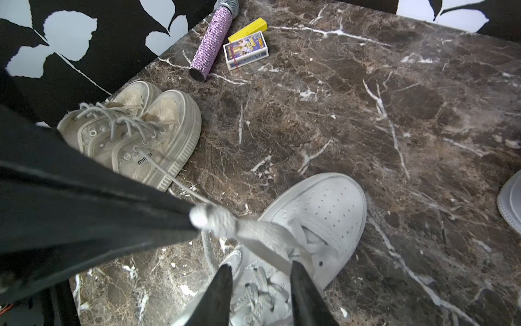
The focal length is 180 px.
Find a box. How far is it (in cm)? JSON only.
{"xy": [247, 50], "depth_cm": 37.7}
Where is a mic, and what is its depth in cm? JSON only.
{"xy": [226, 11], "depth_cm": 42.1}
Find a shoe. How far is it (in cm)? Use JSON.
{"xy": [321, 209], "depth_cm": 18.0}
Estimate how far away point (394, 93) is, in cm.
28.4
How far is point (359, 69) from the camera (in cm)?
31.8
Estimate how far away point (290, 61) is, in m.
0.36
